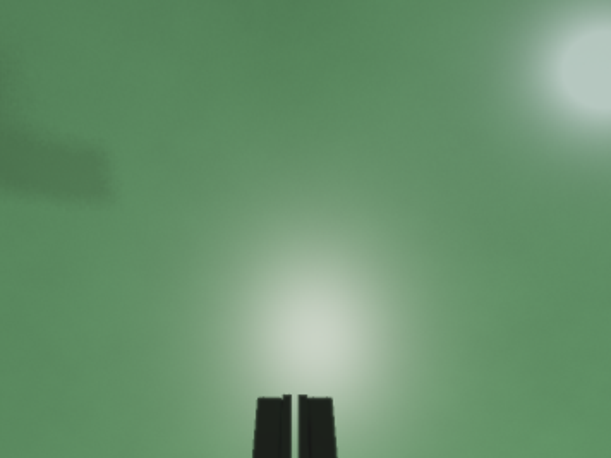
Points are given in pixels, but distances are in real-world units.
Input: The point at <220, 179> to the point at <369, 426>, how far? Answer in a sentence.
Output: The Euclidean distance from the point at <220, 179> to the point at <369, 426> measures 3.7 in.
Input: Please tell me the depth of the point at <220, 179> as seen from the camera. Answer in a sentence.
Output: Measured from the camera, the point at <220, 179> is 7.1 in away.
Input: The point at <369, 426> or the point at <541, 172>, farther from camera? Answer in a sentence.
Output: Between the point at <369, 426> and the point at <541, 172>, the more distant from the lens is the point at <369, 426>.
